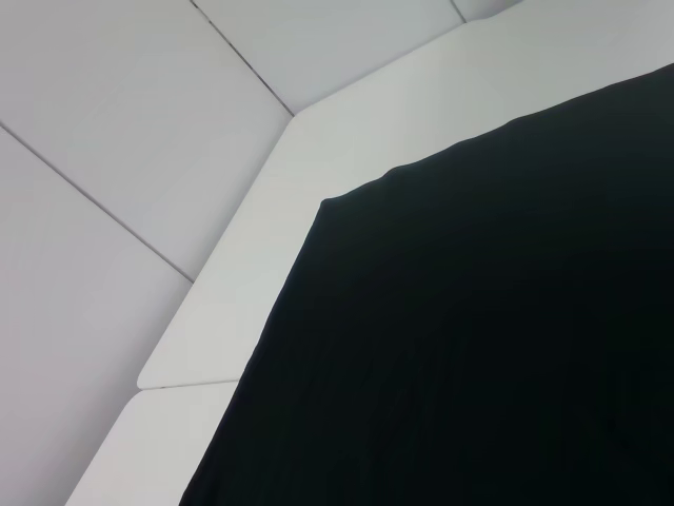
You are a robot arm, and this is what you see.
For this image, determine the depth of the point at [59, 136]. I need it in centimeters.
approximately 93.3 centimetres
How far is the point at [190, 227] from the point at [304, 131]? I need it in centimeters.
approximately 26.7 centimetres
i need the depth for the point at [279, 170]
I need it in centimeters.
approximately 109.5 centimetres
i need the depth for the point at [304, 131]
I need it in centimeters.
approximately 113.6 centimetres
